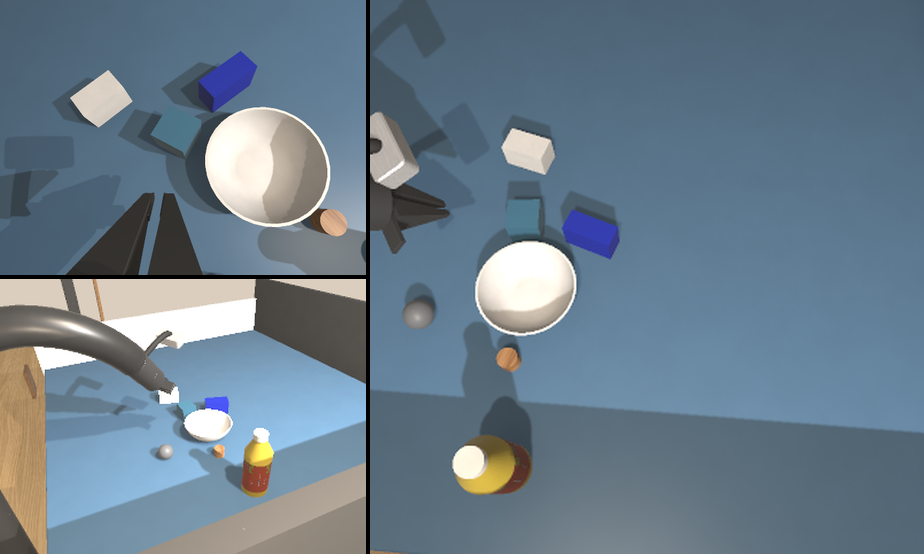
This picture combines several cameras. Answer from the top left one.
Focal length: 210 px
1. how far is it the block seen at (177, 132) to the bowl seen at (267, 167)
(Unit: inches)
4.9 inches.
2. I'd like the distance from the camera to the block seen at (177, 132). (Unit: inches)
9.7 inches.
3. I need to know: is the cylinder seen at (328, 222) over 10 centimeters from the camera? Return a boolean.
True
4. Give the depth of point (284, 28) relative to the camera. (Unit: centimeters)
33.3 centimeters.
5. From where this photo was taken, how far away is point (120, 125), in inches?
12.0 inches.
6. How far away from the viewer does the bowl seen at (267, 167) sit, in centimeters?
26.4 centimeters.
